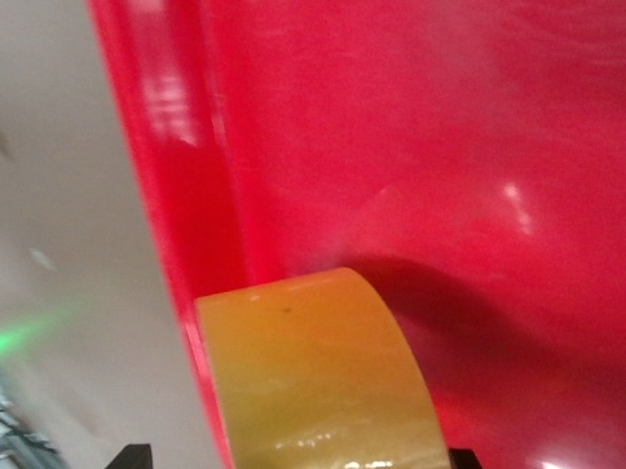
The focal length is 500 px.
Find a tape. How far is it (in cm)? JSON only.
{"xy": [339, 450], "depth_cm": 11.4}
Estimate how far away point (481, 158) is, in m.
0.131
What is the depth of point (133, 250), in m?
0.305
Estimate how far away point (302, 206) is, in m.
0.185
